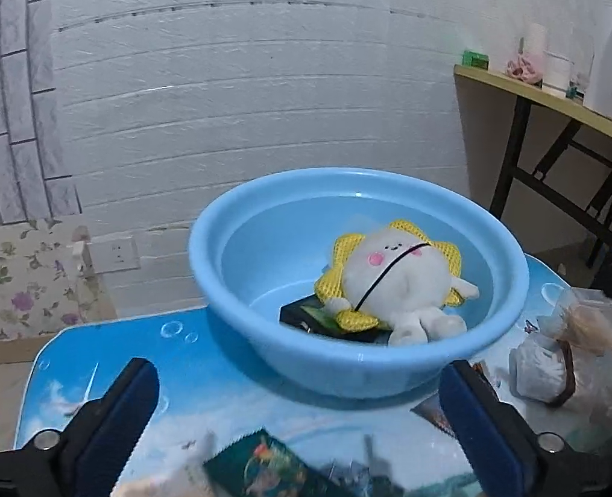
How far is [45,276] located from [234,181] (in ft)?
1.761

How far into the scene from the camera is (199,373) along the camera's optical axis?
268 millimetres

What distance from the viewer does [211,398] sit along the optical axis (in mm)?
250

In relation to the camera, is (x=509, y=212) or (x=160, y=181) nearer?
(x=160, y=181)

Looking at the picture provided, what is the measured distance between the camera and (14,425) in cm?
66.8

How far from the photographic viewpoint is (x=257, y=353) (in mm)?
289

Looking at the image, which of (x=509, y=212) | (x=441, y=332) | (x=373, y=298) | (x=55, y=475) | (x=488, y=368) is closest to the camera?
(x=55, y=475)

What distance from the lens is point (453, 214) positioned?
0.331 m

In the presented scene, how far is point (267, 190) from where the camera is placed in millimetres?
348

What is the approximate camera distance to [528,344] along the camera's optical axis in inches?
10.23

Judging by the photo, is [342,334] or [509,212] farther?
[509,212]

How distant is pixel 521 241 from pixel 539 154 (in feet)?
1.698

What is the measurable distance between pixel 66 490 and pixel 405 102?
89.6 cm

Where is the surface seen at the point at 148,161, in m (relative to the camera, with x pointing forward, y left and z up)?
(0.704, 0.325, 0.183)

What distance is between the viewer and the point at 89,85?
1.891 ft

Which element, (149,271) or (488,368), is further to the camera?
(149,271)

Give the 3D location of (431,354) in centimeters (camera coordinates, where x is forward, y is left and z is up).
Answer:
(17.0, -6.2, -5.2)

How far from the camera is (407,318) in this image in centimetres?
23.6

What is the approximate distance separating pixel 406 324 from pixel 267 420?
116 mm

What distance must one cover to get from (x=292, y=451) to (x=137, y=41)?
2.300 feet

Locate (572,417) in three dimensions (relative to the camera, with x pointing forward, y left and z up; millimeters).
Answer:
(223, -222, -137)

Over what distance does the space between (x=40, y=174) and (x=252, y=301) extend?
63.4 centimetres

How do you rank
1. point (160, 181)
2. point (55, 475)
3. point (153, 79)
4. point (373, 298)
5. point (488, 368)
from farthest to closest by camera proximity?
point (160, 181) > point (153, 79) > point (488, 368) > point (373, 298) > point (55, 475)
